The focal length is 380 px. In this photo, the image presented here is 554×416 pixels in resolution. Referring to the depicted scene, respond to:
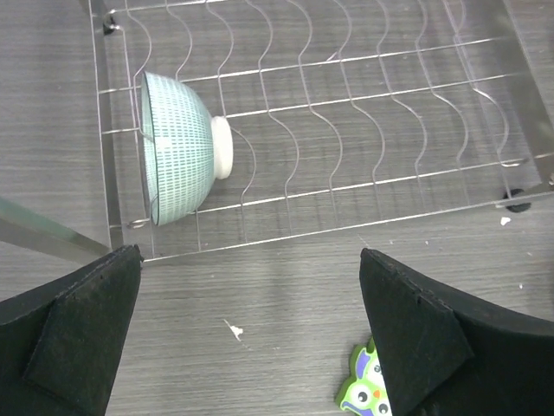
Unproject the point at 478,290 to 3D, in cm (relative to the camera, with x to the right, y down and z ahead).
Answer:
(18.6, 7.7, 35.6)

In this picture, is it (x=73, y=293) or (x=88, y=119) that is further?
(x=88, y=119)

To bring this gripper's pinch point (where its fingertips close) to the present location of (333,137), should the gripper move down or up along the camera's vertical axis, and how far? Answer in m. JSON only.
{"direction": "up", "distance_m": 0.090}

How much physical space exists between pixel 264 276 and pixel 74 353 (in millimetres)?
258

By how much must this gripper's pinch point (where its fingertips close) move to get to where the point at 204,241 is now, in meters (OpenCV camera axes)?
(-0.057, 0.012, 0.199)

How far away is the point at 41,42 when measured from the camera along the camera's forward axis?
15.08 inches

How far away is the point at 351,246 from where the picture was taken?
1.171ft

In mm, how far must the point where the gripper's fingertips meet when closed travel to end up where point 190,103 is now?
151

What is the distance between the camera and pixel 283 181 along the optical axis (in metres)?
0.367

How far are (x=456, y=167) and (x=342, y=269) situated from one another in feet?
0.513

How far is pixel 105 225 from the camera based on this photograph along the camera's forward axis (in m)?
0.344

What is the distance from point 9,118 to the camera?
361 millimetres

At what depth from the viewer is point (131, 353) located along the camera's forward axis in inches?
12.61

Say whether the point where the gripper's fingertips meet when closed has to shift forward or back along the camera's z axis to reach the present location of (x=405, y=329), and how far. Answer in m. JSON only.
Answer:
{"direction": "back", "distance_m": 0.044}

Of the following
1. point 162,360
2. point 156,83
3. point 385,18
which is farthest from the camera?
point 385,18

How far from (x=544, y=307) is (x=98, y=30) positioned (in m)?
0.524

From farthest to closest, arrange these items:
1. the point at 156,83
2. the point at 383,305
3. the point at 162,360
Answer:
the point at 162,360 → the point at 156,83 → the point at 383,305

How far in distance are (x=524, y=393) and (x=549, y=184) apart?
350 mm

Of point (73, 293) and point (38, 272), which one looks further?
point (38, 272)

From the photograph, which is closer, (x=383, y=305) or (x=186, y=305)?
(x=383, y=305)

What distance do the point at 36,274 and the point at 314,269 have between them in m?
0.256

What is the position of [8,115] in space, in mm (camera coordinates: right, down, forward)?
(-273, -94, 361)

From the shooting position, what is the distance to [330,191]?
36.8cm

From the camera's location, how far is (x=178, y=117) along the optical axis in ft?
0.807

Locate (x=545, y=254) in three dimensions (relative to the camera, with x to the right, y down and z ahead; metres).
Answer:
(0.256, 0.044, 0.369)

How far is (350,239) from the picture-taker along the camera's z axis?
1.177ft

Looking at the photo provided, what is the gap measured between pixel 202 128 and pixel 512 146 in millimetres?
322
